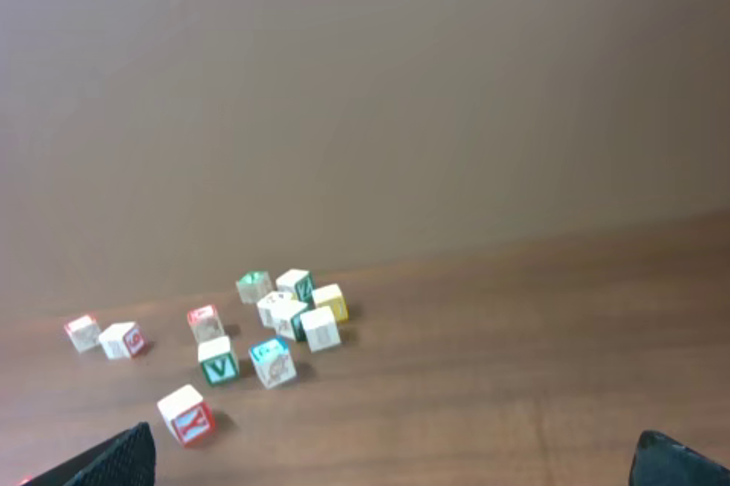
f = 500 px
how far and which way, in camera directions (left/right, up/down, forward/back), is the pale wooden cube at (x=317, y=320) from the blue-edged cube at (x=270, y=357)? (Unit: inches) A rough figure will do.
Right: 1 inch, up: 1 inch, forward: 2 inches
Tell me: left or right, which way does the green-lettered cube at (x=217, y=355) have to move in this photo to be in line with the gripper?
Right
Does a forward translation of 7.7 inches leave the gripper's fingertips short of the point level with the green-lettered cube at (x=217, y=355)?
Yes
